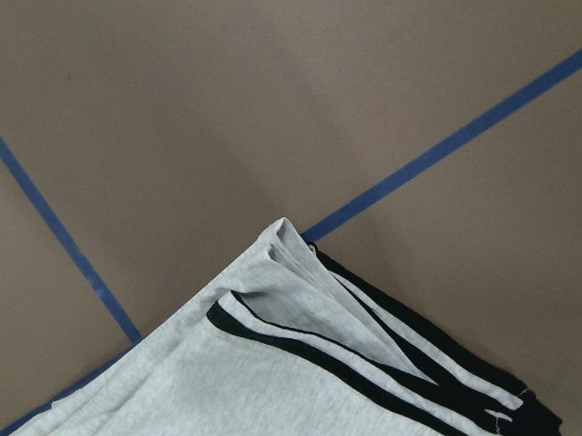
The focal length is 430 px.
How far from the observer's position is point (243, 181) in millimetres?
297

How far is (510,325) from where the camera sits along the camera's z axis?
0.286 metres

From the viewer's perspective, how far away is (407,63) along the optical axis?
278 mm

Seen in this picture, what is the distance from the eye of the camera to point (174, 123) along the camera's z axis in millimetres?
298

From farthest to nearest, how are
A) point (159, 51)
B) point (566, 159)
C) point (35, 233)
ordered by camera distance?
point (35, 233) > point (159, 51) > point (566, 159)

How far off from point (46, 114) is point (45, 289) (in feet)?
0.419

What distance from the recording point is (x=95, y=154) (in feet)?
1.005

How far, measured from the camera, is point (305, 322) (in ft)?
0.970

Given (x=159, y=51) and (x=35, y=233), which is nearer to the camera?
(x=159, y=51)

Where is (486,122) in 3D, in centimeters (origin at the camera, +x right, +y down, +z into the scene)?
(12.4, -6.1, 27.6)

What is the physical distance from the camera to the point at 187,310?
0.307 m

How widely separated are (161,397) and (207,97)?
21.6 cm

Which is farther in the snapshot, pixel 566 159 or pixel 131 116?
pixel 131 116

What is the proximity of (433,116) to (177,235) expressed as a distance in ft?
0.623

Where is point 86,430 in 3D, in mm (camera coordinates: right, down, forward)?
(-153, 159, 324)

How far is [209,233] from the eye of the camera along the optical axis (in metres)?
0.303

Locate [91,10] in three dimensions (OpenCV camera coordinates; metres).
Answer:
(-0.136, -0.142, 0.297)

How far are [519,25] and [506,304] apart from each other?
177 mm

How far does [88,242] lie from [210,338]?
0.366 feet

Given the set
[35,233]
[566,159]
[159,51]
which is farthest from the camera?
[35,233]

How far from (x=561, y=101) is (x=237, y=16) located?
0.213 meters

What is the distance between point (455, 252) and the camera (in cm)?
28.5

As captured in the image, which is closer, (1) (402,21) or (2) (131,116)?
(1) (402,21)
